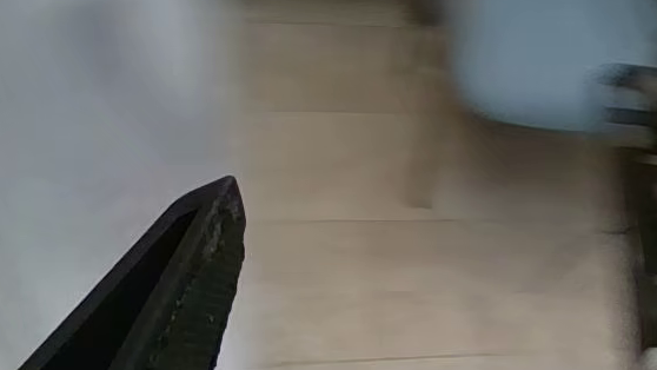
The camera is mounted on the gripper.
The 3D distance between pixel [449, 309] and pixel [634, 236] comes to 97cm.
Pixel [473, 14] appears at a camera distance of 149cm.
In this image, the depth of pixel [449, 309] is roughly 151cm.
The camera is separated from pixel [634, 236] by 56cm.
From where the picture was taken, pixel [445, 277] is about 156cm away.
